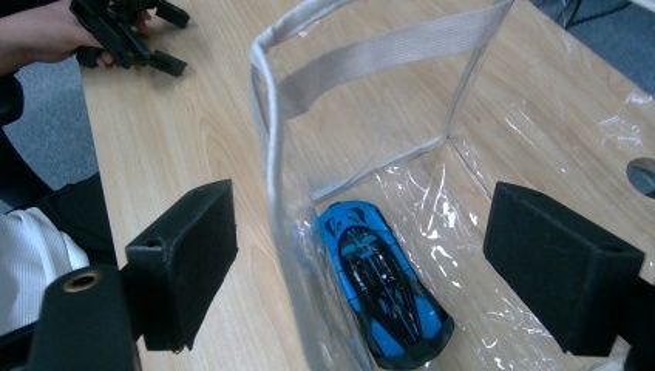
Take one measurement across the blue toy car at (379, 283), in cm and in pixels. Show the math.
Actual size ≈ 6.0 cm
Endpoints: (348, 299), (412, 267)
Size in pixels = √((412 − 348)² + (299 − 267)²) = 72 px
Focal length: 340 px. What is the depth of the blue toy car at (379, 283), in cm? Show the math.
Distance from the camera = focal length × actual size / size in pixels = 340 × 6.0 / 72 = 28.3 cm
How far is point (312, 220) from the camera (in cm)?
32.8
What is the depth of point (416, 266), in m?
0.310
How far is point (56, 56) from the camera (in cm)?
41.0
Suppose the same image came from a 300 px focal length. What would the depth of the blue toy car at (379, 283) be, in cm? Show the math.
Distance from the camera = focal length × actual size / size in pixels = 300 × 6.0 / 72 = 25.0 cm
